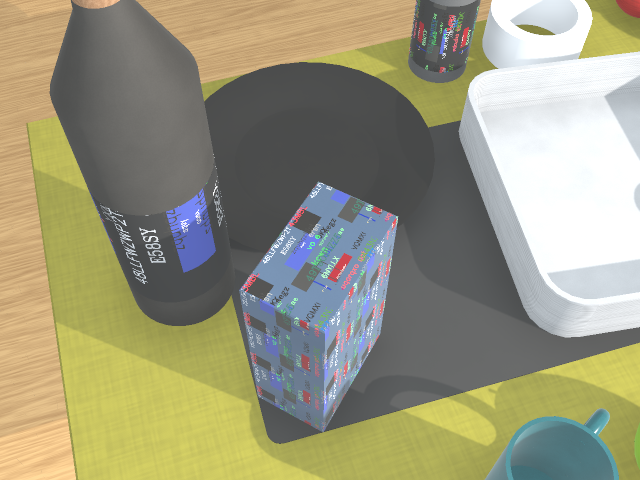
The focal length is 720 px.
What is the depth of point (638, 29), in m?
0.813
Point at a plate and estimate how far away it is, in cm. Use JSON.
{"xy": [313, 142], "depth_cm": 70.9}
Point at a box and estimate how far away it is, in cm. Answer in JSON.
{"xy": [318, 303], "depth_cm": 42.4}
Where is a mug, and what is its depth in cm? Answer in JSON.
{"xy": [557, 451], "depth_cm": 49.4}
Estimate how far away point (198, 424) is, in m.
0.554
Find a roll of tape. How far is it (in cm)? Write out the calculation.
Pixel: (530, 47)
Opposite edges: (484, 34), (587, 34)
Apparent span = 587 - 484 = 103 px
Real span: about 10.3 cm
Depth = focal length * real span / apparent span = 720 * 10.3 / 103 = 72.0 cm
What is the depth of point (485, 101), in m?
0.722
